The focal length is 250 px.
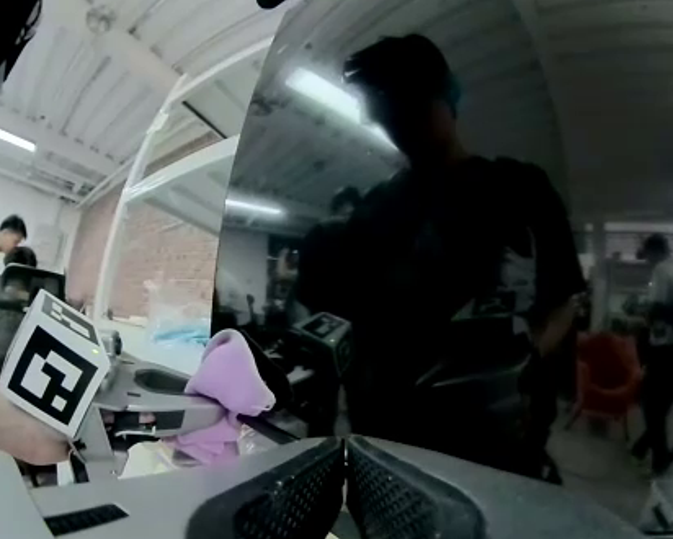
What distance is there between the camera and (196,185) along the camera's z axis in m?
0.627

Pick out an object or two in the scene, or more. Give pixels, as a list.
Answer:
- screen (567, 188)

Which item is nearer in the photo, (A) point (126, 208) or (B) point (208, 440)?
(B) point (208, 440)

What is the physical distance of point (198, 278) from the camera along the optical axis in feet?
4.747

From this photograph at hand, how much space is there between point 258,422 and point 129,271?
8.053 feet

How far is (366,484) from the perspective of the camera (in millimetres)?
73

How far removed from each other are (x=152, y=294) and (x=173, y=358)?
6.30 inches

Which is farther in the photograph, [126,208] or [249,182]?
[126,208]

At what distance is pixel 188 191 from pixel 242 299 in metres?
0.585

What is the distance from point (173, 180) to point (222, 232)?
452mm

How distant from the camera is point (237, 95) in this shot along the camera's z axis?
0.825m

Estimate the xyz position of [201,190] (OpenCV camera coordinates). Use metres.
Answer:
(-0.379, -0.234, 0.656)

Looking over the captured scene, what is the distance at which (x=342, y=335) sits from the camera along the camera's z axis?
0.185 m

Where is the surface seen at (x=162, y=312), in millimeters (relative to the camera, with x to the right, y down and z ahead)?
(-373, 80, 462)

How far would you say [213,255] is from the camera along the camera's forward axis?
1444 mm

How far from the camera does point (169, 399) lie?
171mm

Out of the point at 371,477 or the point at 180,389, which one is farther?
the point at 180,389

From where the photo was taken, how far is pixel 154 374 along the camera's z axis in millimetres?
208
